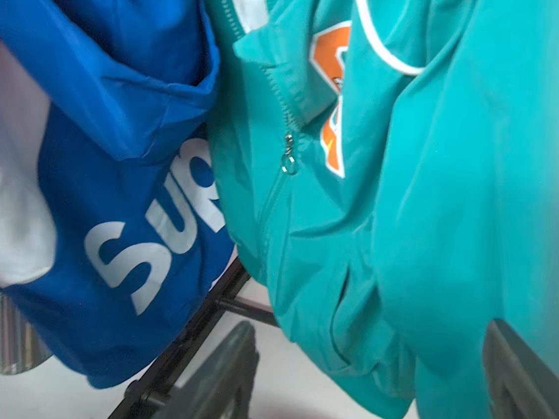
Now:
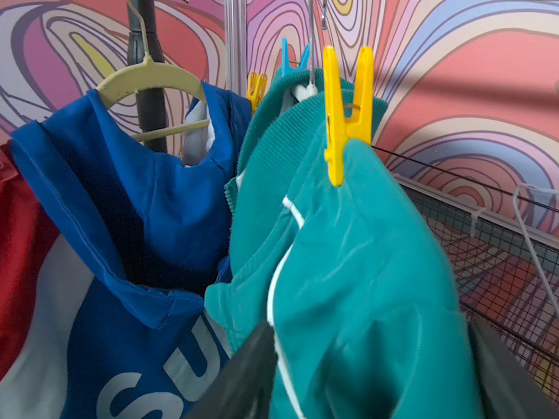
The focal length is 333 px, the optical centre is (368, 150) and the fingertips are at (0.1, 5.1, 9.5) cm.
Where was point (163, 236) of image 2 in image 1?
[136, 40]
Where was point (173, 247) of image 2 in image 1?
[149, 54]
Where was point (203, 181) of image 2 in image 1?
out of view
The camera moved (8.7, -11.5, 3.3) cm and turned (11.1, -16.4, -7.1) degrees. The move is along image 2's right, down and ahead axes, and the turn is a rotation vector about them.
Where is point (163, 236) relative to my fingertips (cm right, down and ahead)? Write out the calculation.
In image 1: (136, 40)
Lens distortion: small, but non-square pixels can throw off triangulation
Depth ≈ 29.0 cm
Right of the camera ≈ -17.8 cm
Down from the camera ≈ 7.0 cm
From the fingertips = (right, down, depth) - fingertips = (-17.8, 7.0, 29.0) - (0.1, 5.1, 9.5) = (-17.9, 1.9, 19.5) cm
Between the fingers? no
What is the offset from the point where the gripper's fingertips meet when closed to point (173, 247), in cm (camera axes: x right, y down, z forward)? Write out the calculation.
In image 1: (149, 54)
Lens distortion: small, but non-square pixels can throw off triangulation
Depth ≈ 29.5 cm
Right of the camera ≈ -17.3 cm
Down from the camera ≈ 8.0 cm
From the fingertips = (right, down, depth) - fingertips = (-17.3, 8.0, 29.5) - (0.1, 5.1, 9.5) = (-17.4, 2.9, 20.0) cm
Between the fingers? no
